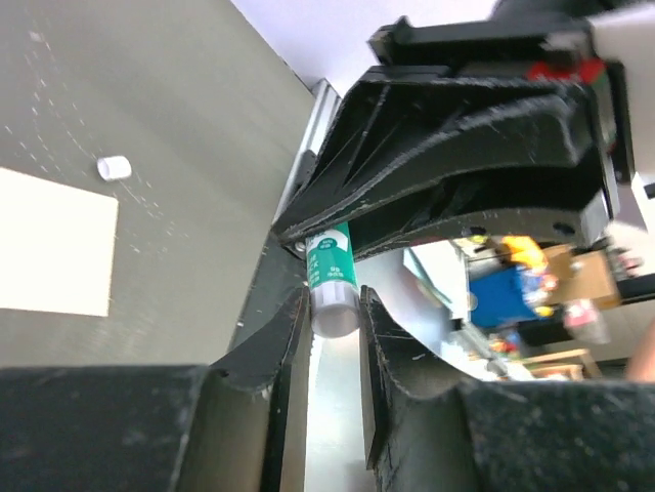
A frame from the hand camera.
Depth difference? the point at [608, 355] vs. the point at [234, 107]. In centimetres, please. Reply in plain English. The point at [608, 355] is farther by 330.2 centimetres.
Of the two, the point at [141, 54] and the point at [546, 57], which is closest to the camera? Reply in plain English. I'd say the point at [546, 57].
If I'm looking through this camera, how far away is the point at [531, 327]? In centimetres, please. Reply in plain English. 392.8 centimetres from the camera.
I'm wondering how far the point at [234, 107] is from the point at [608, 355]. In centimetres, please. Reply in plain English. The distance is about 453.1 centimetres.
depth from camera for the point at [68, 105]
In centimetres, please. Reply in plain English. Roughly 37.8 centimetres.
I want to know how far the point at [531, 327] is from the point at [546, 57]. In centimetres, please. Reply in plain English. Looks like 434.7 centimetres.
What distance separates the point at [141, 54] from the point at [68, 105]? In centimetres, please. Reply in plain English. Best guess: 13.0 centimetres.
